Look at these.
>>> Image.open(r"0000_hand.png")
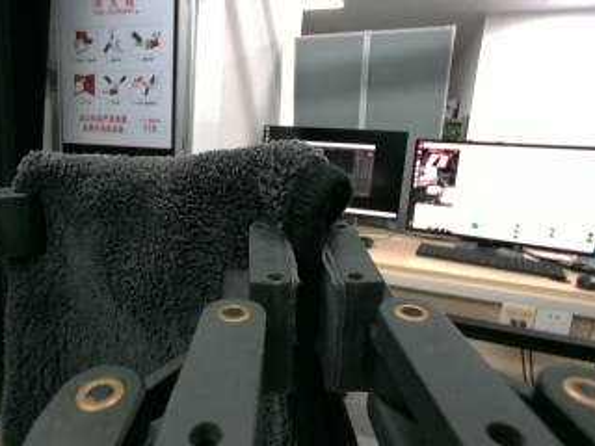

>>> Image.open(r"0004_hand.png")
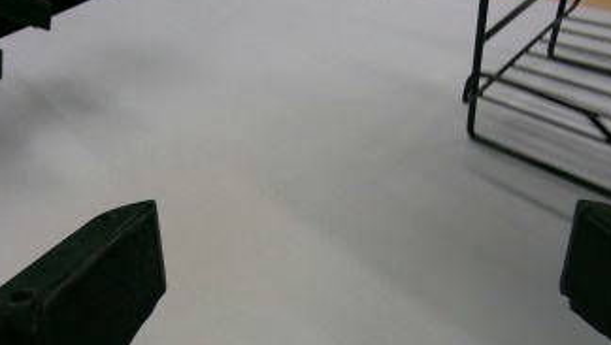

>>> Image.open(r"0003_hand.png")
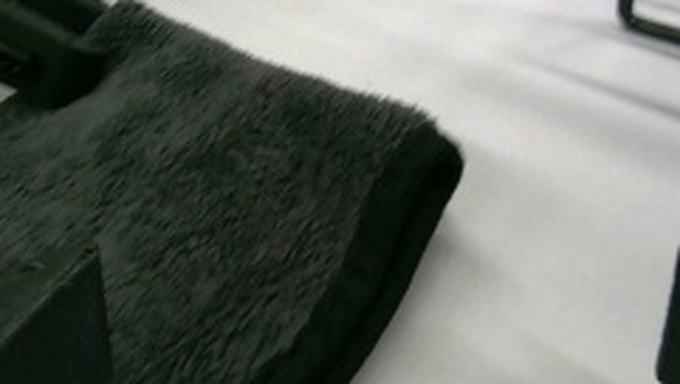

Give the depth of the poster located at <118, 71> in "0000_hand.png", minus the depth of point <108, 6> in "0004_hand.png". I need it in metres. 0.92 metres
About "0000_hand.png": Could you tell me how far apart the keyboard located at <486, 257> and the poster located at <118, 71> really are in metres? 1.48 metres
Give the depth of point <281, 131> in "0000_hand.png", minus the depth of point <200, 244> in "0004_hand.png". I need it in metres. 1.58 metres
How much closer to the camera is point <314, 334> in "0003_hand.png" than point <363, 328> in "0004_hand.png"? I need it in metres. 0.06 metres
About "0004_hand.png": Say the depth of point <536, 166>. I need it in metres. 0.23 metres
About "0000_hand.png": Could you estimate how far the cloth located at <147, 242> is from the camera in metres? 0.14 metres
